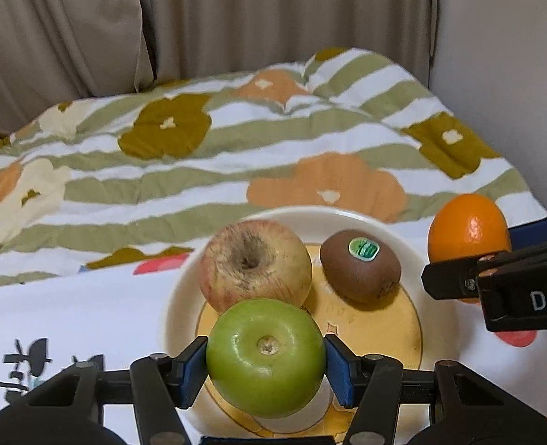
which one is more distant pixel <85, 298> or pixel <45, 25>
pixel <45, 25>
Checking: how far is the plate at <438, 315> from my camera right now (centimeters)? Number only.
20.6
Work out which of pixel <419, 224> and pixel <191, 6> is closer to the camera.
pixel <419, 224>
